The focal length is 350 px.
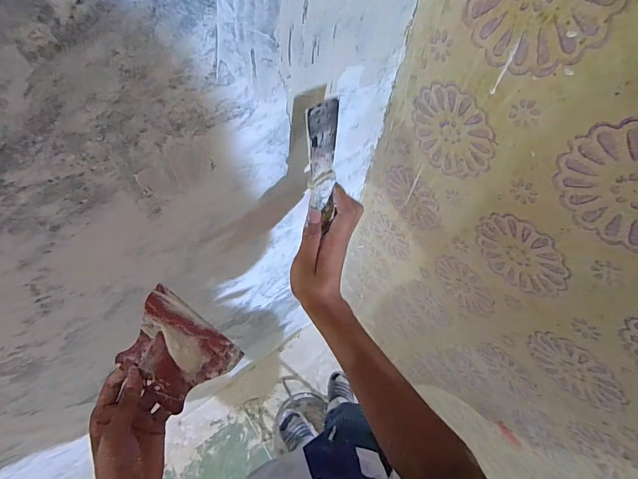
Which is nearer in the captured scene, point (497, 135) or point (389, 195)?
point (497, 135)

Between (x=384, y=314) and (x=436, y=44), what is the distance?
2.708 ft

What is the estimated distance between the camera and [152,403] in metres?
0.419

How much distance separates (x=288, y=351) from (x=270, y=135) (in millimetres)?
1800

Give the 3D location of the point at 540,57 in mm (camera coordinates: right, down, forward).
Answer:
(158, -130, 252)

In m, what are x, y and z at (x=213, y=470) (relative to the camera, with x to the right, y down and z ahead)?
(-0.547, 1.183, 1.848)

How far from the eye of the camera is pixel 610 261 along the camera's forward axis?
30.6 cm

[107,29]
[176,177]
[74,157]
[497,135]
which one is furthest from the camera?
[497,135]

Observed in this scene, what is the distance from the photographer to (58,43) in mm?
163

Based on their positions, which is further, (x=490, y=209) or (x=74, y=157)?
(x=490, y=209)

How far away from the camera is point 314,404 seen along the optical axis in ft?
4.987

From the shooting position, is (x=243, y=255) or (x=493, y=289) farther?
(x=243, y=255)

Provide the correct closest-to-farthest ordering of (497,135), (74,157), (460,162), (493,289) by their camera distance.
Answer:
(74,157), (497,135), (460,162), (493,289)

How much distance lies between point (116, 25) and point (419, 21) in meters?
0.261

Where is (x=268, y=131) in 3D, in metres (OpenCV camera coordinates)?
(-0.047, -0.101, 0.325)

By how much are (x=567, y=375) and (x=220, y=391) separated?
5.937 feet

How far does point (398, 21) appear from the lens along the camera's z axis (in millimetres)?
317

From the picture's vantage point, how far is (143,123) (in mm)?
231

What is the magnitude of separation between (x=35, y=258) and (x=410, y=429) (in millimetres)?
413

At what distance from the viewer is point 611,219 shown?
0.282m

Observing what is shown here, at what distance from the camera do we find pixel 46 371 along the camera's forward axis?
0.440m

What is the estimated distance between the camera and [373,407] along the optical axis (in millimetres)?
432

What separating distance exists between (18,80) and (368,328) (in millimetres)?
1210
